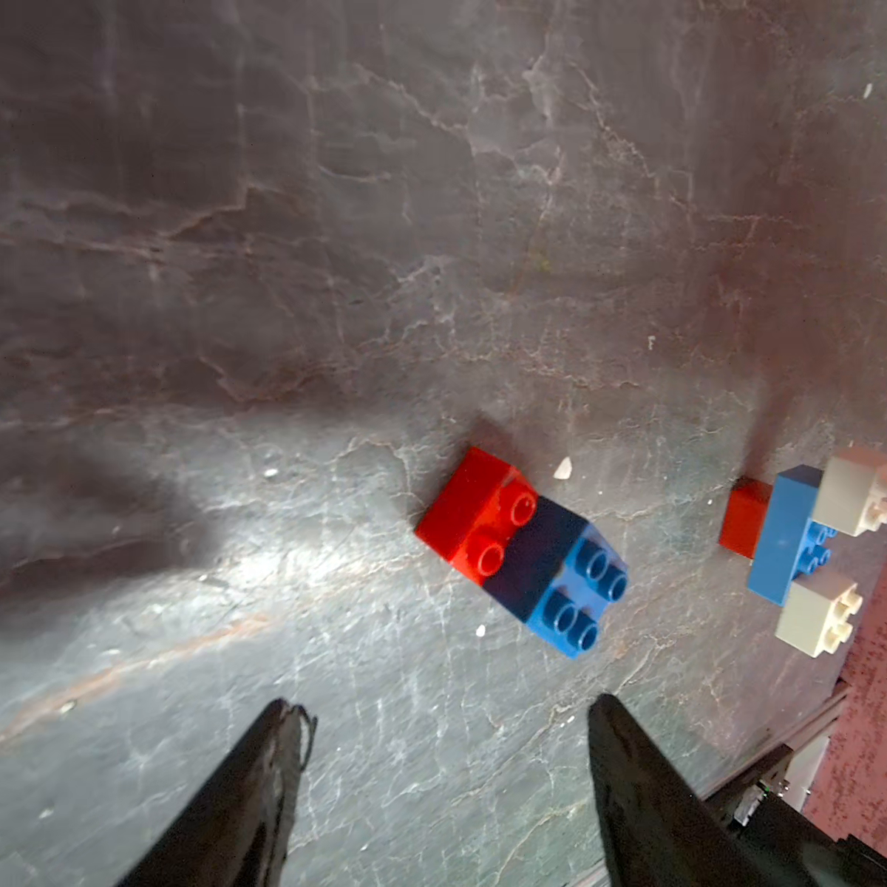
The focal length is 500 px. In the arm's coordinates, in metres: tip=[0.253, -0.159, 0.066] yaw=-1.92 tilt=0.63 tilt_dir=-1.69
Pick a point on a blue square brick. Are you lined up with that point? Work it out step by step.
Blue square brick: at (563, 577)
Going straight down, the gripper lands at: (327, 581)
Offset right in the image ≈ 0.052 m
Offset up in the image ≈ 0.002 m
Image right, in the arm's axes = (cos(yaw), sin(yaw)) = (cos(-1.92), sin(-1.92)) = (-0.342, -0.940)
Image up, in the arm's axes = (-sin(yaw), cos(yaw)) = (0.940, -0.342)
Move = offset right · image right + offset up · image up = 0.052 · (-0.342, -0.940) + 0.002 · (0.940, -0.342) = (-0.016, -0.050) m
New position = tip + move = (0.253, -0.159) + (-0.016, -0.050) = (0.237, -0.209) m
Length of the move = √((-0.016)² + (-0.050)²) = 0.052 m
Lined up (within 0.02 m)? 0.052 ≥ 0.02, so no
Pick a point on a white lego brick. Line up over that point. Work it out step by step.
White lego brick: at (864, 475)
Going straight down, the gripper lands at: (327, 581)
Offset right in the image ≈ 0.233 m
Offset up in the image ≈ -0.010 m, after correcting for the viewing angle (in raw pixels, the point is above the landing spot)
Image right, in the arm's axes = (cos(yaw), sin(yaw)) = (cos(-1.92), sin(-1.92)) = (-0.342, -0.940)
Image up, in the arm's axes = (-sin(yaw), cos(yaw)) = (0.940, -0.342)
Move = offset right · image right + offset up · image up = 0.233 · (-0.342, -0.940) + (-0.010) · (0.940, -0.342) = (-0.089, -0.216) m
New position = tip + move = (0.253, -0.159) + (-0.089, -0.216) = (0.164, -0.375) m
Length of the move = √((-0.089)² + (-0.216)²) = 0.234 m
Already lined up (within 0.02 m)? 0.234 ≥ 0.02, so no
